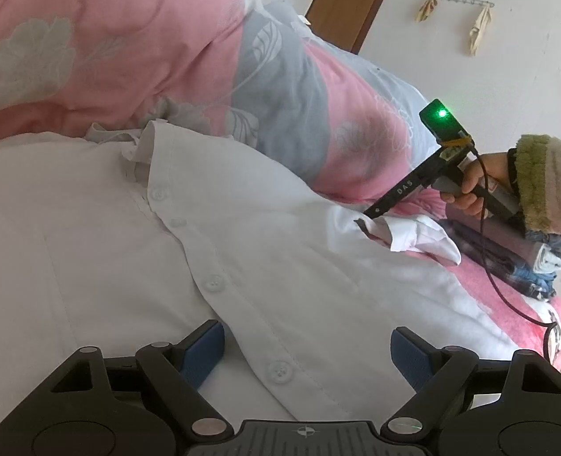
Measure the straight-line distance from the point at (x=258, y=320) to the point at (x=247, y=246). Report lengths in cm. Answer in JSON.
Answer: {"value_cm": 6.9}
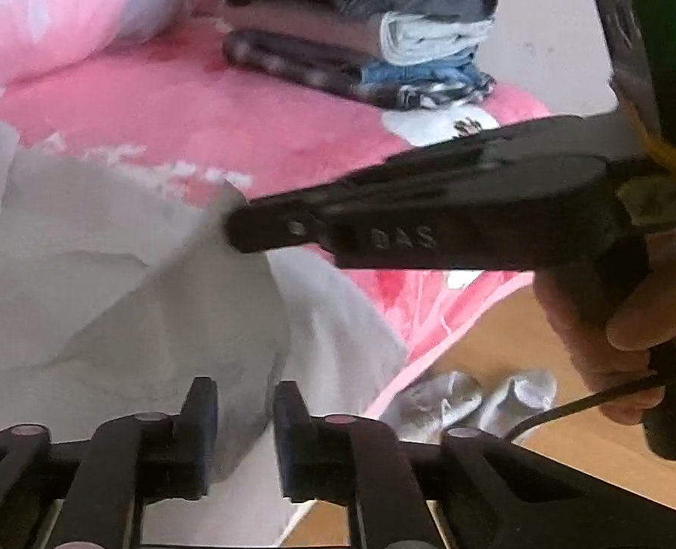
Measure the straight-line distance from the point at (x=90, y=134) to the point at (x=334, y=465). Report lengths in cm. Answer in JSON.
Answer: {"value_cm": 36.8}
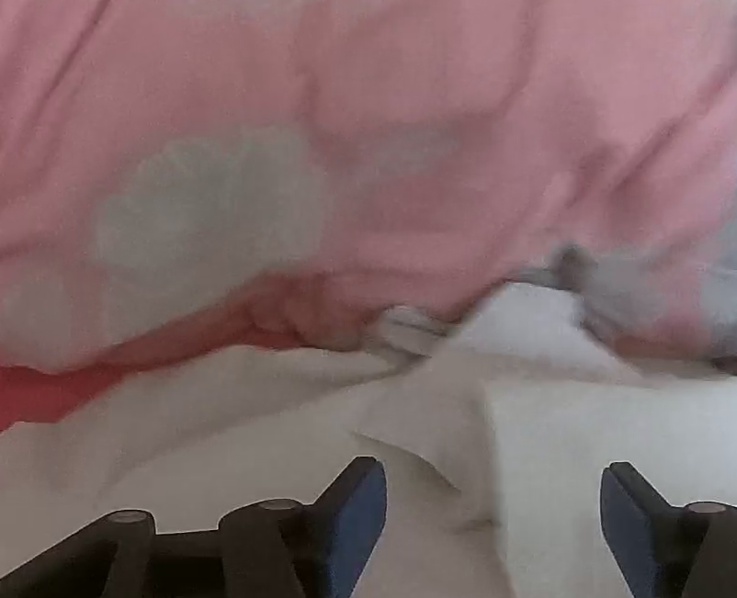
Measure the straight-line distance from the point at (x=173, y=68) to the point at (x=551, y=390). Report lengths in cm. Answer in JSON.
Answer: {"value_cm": 19.3}
